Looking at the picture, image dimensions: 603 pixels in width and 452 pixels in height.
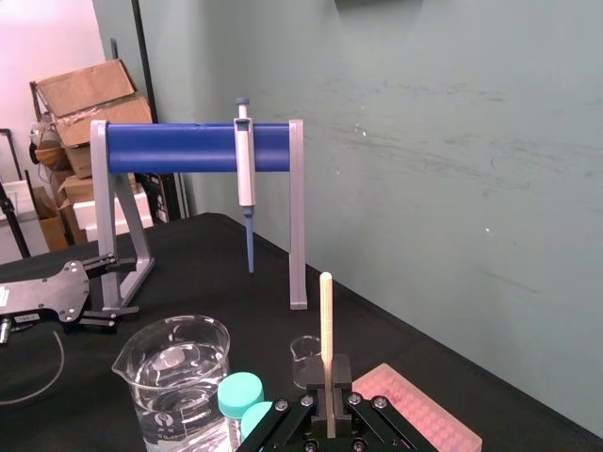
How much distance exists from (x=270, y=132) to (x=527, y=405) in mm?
463

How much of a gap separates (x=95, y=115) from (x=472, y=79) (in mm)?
1539

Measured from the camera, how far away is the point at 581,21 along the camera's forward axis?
1.679 feet

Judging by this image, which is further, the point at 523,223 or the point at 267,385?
the point at 523,223

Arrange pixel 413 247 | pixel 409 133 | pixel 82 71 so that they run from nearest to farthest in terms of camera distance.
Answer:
pixel 409 133 < pixel 413 247 < pixel 82 71

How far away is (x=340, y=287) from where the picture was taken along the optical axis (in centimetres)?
63.1

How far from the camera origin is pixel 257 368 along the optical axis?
18.24 inches

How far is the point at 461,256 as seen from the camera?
29.71 inches

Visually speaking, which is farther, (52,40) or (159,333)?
(52,40)

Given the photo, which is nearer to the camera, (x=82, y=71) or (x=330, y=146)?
(x=330, y=146)

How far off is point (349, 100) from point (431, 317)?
0.543m

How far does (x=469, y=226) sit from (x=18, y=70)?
2.500 metres

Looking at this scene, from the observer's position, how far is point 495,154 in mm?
647

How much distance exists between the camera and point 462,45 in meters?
0.640

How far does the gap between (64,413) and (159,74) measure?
163.5cm

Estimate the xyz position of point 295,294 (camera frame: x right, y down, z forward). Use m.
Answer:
(-0.015, 0.095, 0.567)

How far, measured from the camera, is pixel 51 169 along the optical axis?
1933mm

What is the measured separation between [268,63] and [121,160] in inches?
26.87

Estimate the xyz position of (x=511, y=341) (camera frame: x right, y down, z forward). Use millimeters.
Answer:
(402, 214, 719)

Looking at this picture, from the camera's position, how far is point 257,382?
28.7 centimetres

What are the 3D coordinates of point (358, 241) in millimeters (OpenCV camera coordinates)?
(140, 25, 976)

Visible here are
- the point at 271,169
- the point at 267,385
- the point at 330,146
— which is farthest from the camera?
the point at 330,146

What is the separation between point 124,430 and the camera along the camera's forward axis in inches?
15.04
